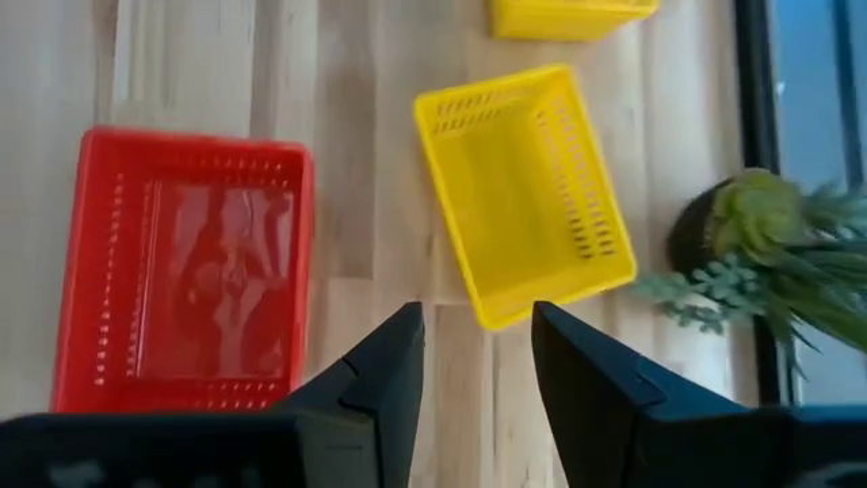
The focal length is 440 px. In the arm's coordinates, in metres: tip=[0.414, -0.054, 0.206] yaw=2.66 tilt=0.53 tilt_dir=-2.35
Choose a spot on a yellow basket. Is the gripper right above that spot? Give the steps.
Yellow basket: pixel (531, 19)
Going straight down, the gripper lands at: (401, 313)
Offset right in the picture ≈ 0.092 m
Offset up in the picture ≈ 0.222 m
Picture right, in the arm's axes = (cos(yaw), sin(yaw)) = (cos(2.66), sin(2.66)) = (-0.886, 0.463)
Picture up, in the arm's axes = (-sin(yaw), cos(yaw)) = (-0.463, -0.886)
Move = offset right × picture right + offset up × picture up = 0.092 × (-0.886, 0.463) + 0.222 × (-0.463, -0.886) = (-0.184, -0.154) m
Target = tip + move = (0.414, -0.054) + (-0.184, -0.154) = (0.230, -0.208) m
Length of the move = √((-0.184)² + (-0.154)²) = 0.240 m
Lined up (within 0.02 m)? 0.240 ≥ 0.02, so no
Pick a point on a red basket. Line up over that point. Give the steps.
Red basket: pixel (184, 312)
Going straight down, the gripper lands at: (401, 313)
Offset right in the picture ≈ -0.144 m
Offset up in the picture ≈ -0.001 m
Picture right, in the arm's axes = (cos(yaw), sin(yaw)) = (cos(2.66), sin(2.66)) = (-0.886, 0.463)
Picture up, in the arm's axes = (-sin(yaw), cos(yaw)) = (-0.463, -0.886)
Move = offset right × picture right + offset up × picture up = -0.144 × (-0.886, 0.463) + (-0.001) × (-0.463, -0.886) = (0.128, -0.066) m
Target = tip + move = (0.414, -0.054) + (0.128, -0.066) = (0.542, -0.120) m
Length of the move = √(0.128² + (-0.066)²) = 0.144 m
Lined up already (within 0.02 m)? 0.144 ≥ 0.02, so no
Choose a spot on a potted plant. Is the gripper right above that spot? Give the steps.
Potted plant: pixel (766, 250)
Going straight down, the gripper lands at: (401, 313)
Offset right in the picture ≈ 0.237 m
Offset up in the picture ≈ 0.044 m
Picture right, in the arm's axes = (cos(yaw), sin(yaw)) = (cos(2.66), sin(2.66)) = (-0.886, 0.463)
Picture up, in the arm's axes = (-sin(yaw), cos(yaw)) = (-0.463, -0.886)
Move = offset right × picture right + offset up × picture up = 0.237 × (-0.886, 0.463) + 0.044 × (-0.463, -0.886) = (-0.230, 0.071) m
Target = tip + move = (0.414, -0.054) + (-0.230, 0.071) = (0.184, 0.017) m
Length of the move = √((-0.230)² + 0.071²) = 0.241 m
Lined up (within 0.02 m)? 0.241 ≥ 0.02, so no
